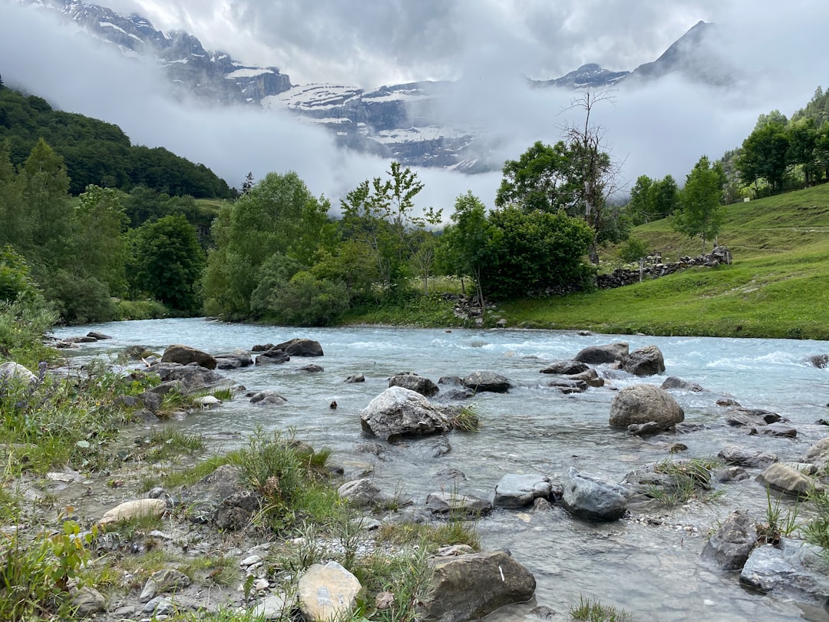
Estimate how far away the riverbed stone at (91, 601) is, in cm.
400.0
